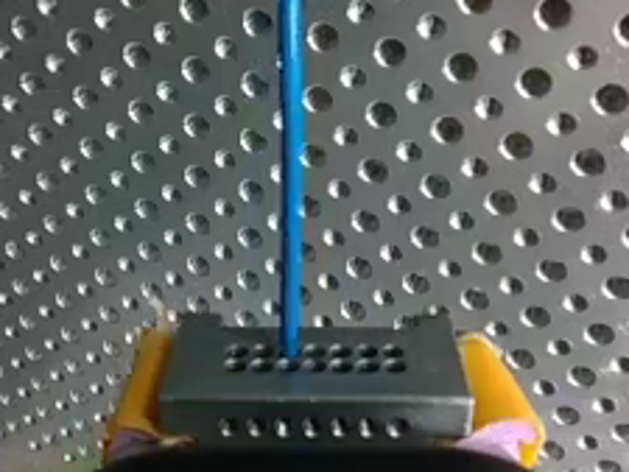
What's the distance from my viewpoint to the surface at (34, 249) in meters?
0.337 metres.
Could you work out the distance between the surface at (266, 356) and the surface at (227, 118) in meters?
0.165 metres.
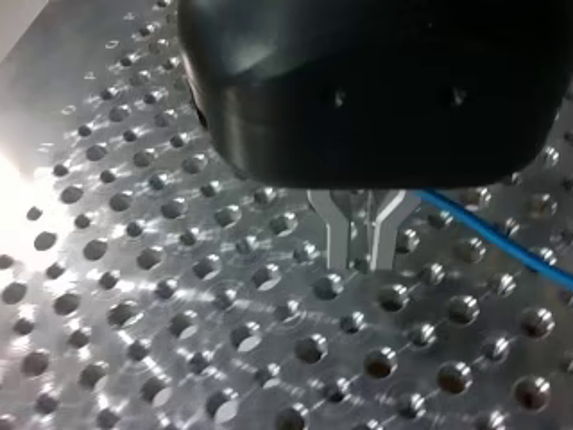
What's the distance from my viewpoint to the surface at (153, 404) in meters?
0.155 metres.
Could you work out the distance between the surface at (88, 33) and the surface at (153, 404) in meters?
0.180 metres.
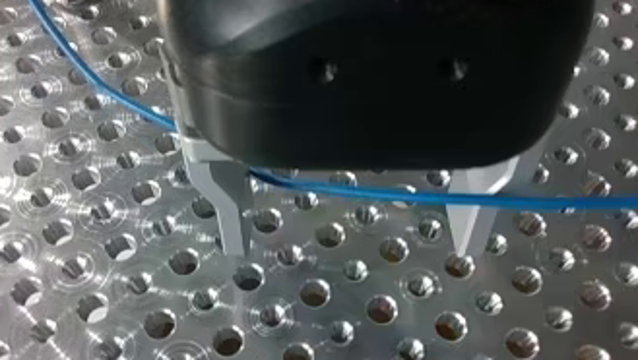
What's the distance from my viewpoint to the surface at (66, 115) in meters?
0.203 metres.
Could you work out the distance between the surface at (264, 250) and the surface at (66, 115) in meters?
0.086 metres.
